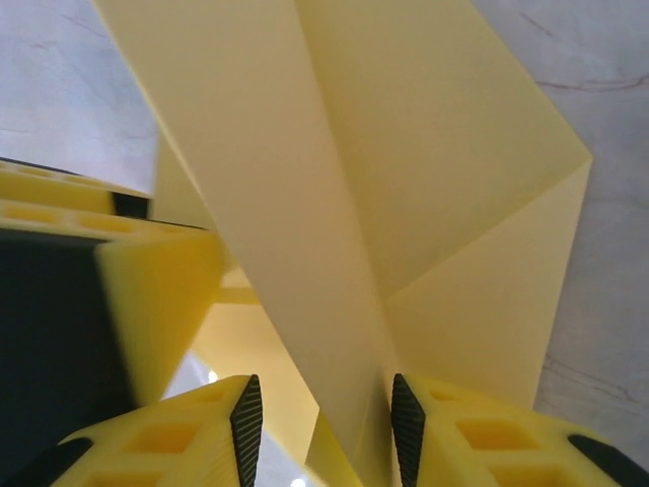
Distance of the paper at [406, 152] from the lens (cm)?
Around 9 centimetres.
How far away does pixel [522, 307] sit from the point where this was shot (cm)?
Around 8 centimetres.
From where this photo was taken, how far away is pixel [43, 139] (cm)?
Around 23 centimetres.
